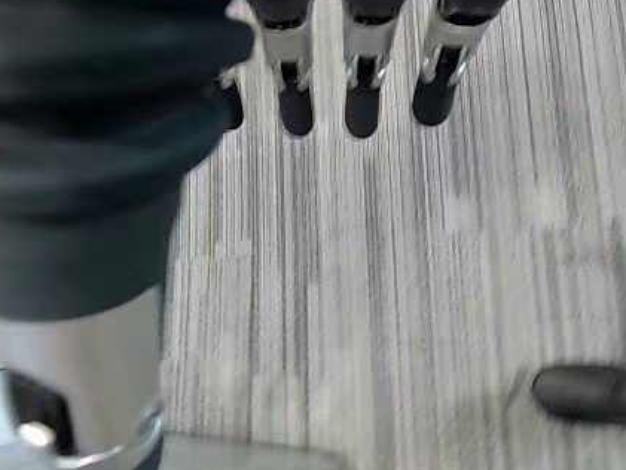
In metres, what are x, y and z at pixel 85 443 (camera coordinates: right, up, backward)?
(-0.036, -0.033, -0.075)

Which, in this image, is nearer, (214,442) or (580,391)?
(580,391)

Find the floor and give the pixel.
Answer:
(536, 232)

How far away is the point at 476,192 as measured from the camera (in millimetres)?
581

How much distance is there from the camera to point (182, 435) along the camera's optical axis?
0.70m

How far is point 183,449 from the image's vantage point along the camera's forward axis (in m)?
0.67

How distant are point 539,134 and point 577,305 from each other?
20.5cm

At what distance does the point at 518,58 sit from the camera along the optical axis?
0.59 meters

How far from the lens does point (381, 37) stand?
0.15m

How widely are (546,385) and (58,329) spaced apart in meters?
0.56

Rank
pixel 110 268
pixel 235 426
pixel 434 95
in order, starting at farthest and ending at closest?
1. pixel 235 426
2. pixel 434 95
3. pixel 110 268

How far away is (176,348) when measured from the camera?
72.7 cm

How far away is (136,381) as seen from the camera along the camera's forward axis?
0.249 feet

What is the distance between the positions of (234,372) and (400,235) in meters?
0.31

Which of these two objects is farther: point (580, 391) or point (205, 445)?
point (205, 445)

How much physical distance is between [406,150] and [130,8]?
1.960ft

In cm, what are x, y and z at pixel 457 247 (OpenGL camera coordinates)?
(17.8, -1.6, -58.0)

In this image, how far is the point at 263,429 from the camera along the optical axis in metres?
0.64
